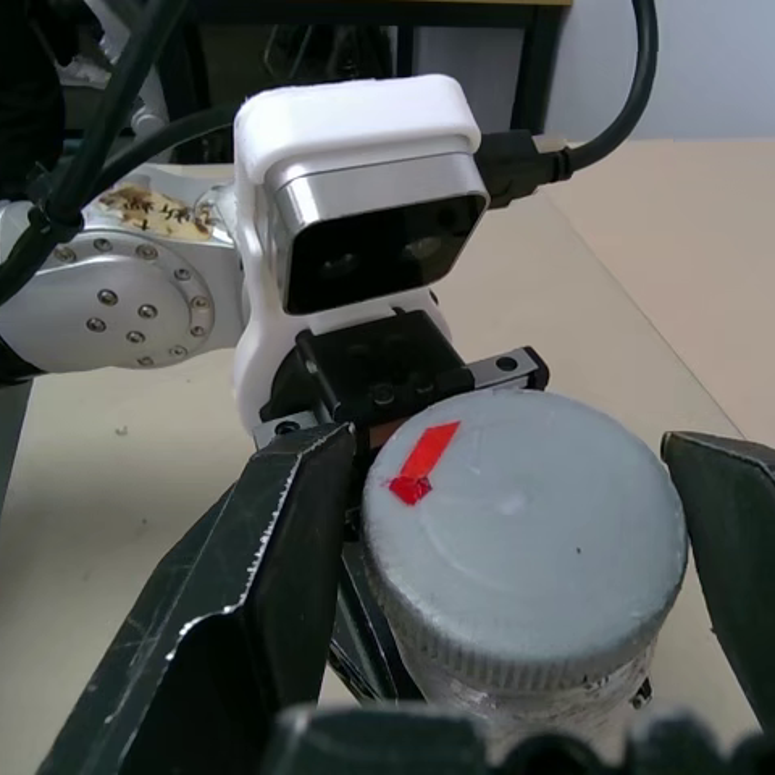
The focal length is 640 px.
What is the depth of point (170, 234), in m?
0.200
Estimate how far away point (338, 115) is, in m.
0.118
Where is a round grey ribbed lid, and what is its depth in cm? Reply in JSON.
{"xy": [528, 573], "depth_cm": 8.5}
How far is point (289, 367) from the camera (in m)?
0.165
